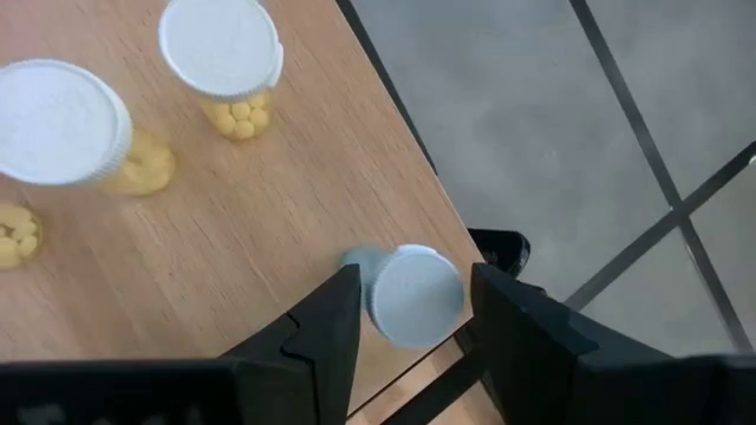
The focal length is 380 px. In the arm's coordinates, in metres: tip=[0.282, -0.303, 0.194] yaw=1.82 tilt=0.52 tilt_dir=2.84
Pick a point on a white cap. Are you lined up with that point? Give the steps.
White cap: at (64, 113)
Going straight down, the gripper lands at: (423, 278)
Error right in the image: about -0.084 m
Error up in the image: about 0.037 m
Image right, in the arm's axes = (cos(yaw), sin(yaw)) = (cos(1.82), sin(1.82)) = (-0.247, 0.969)
Image up, in the arm's axes = (-sin(yaw), cos(yaw)) = (-0.969, -0.247)
Move = error right * image right + error up * image up = -0.084 * (-0.247, 0.969) + 0.037 * (-0.969, -0.247) = (-0.015, -0.091) m
Target = tip + move = (0.282, -0.303) + (-0.015, -0.091) = (0.267, -0.394) m
Distance to move = sqrt((-0.015)^2 + (-0.091)^2) = 0.092 m
Lined up (within 0.02 m)? 0.092 >= 0.02, so no
